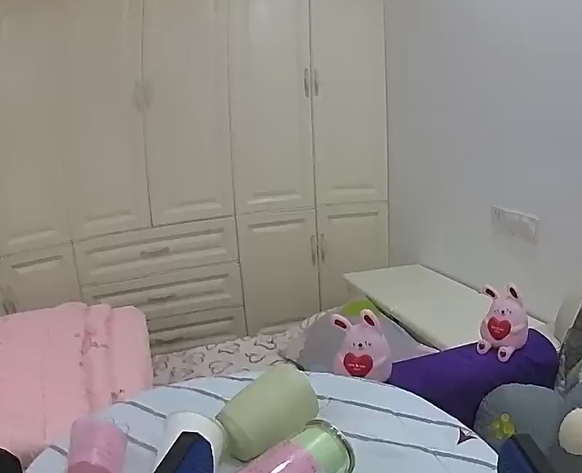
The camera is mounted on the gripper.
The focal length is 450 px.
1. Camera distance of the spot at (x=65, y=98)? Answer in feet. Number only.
6.0
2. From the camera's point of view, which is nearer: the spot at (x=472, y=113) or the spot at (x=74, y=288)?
spot at (x=472, y=113)
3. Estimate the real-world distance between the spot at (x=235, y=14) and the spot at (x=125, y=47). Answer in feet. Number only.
1.7
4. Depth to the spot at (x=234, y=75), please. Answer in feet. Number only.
6.7
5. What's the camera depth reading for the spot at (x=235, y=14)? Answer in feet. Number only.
6.5
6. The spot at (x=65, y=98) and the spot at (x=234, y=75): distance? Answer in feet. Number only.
2.6
